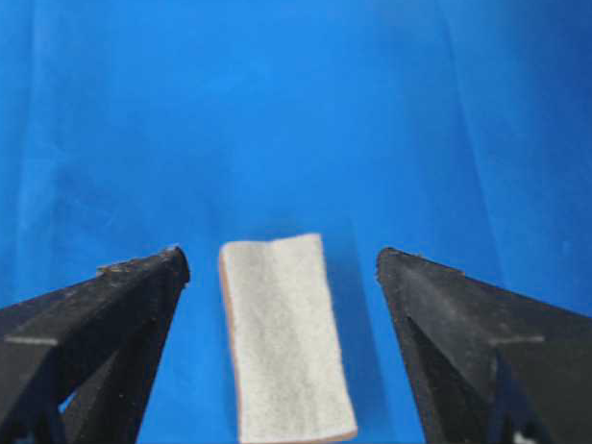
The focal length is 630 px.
The 3D distance between the spot at [452, 384] and the spot at [432, 202] comes to 281 mm.
Comparing the spot at [432, 202] and the spot at [449, 434], the smaller distance from the camera belongs to the spot at [449, 434].
The spot at [147, 233] is at a depth of 372 mm.
The range offset of the spot at [219, 359] beyond the spot at [452, 384] is 215 mm.
Depth comparison of the spot at [443, 186] and the spot at [132, 380]: the farther is the spot at [443, 186].
